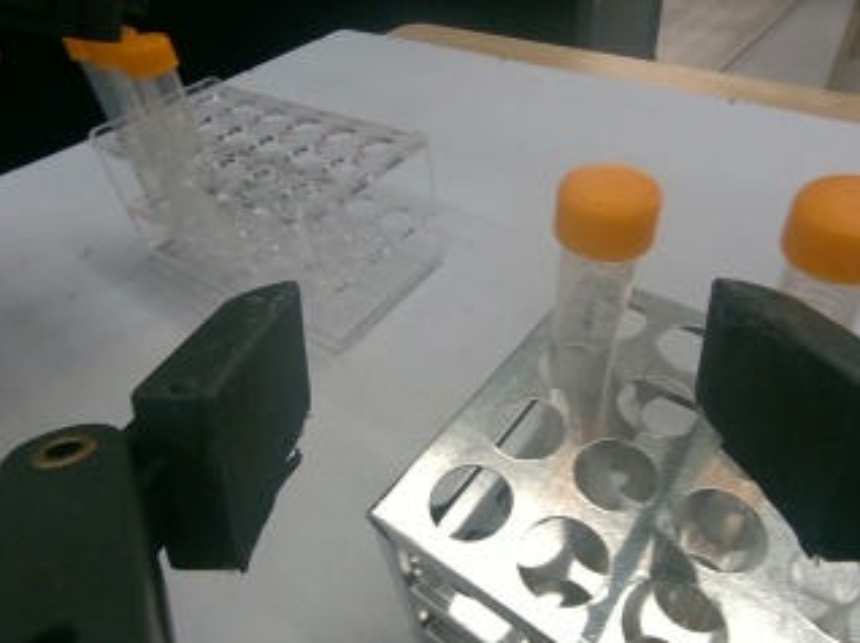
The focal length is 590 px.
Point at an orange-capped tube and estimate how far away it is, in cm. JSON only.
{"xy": [607, 209], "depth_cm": 11.3}
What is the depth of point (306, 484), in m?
0.22
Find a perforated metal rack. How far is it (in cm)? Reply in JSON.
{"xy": [607, 544], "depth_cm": 12.0}
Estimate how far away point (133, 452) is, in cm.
6.8
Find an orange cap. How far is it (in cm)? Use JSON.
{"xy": [855, 214], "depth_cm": 10.5}
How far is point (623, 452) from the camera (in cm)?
13.6
